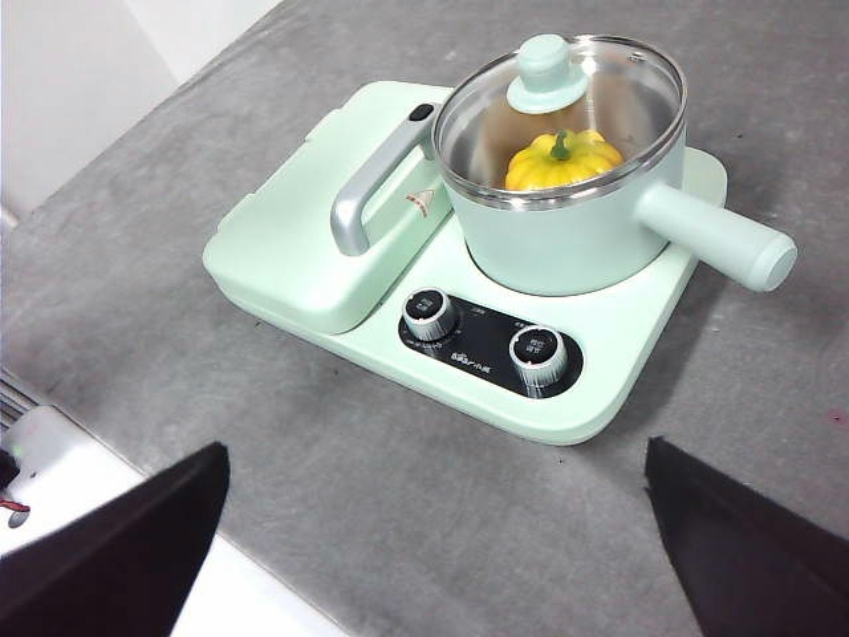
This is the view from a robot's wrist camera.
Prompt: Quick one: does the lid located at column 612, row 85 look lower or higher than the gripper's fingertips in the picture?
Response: Higher.

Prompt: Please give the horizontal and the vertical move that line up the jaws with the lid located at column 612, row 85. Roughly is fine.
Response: Right 11 centimetres and up 7 centimetres.

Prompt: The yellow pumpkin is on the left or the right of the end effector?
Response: Right.

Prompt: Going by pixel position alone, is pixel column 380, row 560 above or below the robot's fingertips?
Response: Below.

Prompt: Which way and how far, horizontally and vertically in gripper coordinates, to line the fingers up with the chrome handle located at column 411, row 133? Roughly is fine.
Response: Left 2 centimetres and up 4 centimetres.

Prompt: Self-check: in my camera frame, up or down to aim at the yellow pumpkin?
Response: Up.

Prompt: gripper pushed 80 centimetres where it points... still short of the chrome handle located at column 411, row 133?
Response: No.

